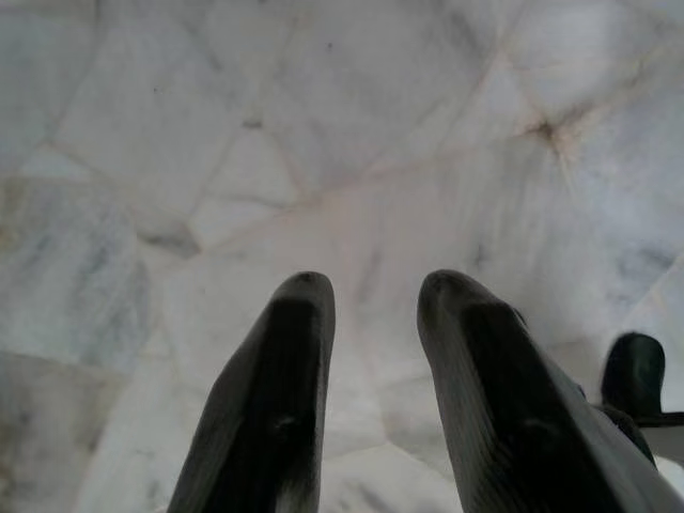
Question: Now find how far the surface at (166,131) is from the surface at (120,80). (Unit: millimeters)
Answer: Around 151 millimeters

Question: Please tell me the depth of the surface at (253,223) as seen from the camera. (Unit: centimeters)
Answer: Around 73.2 centimeters

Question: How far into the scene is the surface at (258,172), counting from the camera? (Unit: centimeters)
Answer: Around 73.9 centimeters

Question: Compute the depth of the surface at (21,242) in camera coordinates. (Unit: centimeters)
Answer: Around 84.3 centimeters

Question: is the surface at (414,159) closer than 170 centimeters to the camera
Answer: Yes

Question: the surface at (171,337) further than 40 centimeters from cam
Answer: Yes

